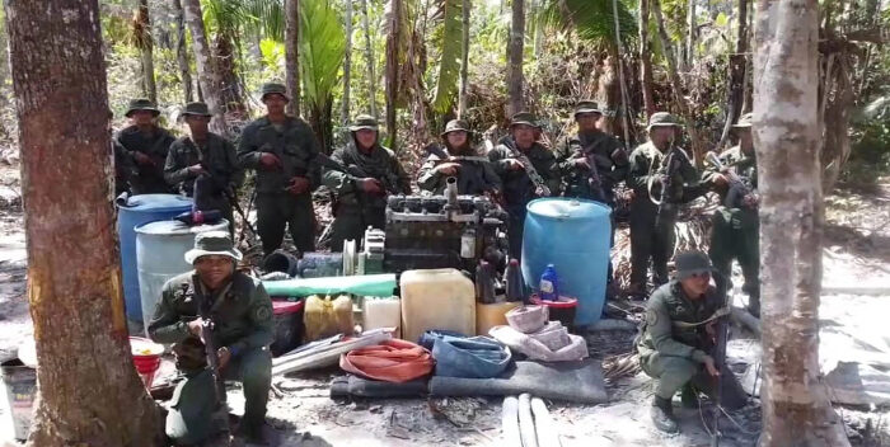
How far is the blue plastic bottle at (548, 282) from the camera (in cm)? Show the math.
Endpoints: (549, 263), (549, 300)
Physical size ≈ 27.8 cm
Size in pixels = 300 - 263 = 37 px
Focal length ≈ 760 px
Distance = focal length · physical size / size in pixels = 760 · 27.8 / 37 = 571.0 cm
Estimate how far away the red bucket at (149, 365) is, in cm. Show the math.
Endpoints: (147, 338), (147, 388)
Physical size ≈ 29.2 cm
Size in pixels = 388 - 338 = 50 px
Distance = focal length · physical size / size in pixels = 760 · 29.2 / 50 = 443.8 cm
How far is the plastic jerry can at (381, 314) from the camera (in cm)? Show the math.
Endpoints: (394, 296), (394, 335)
Physical size ≈ 28.2 cm
Size in pixels = 335 - 296 = 39 px
Distance = focal length · physical size / size in pixels = 760 · 28.2 / 39 = 549.5 cm
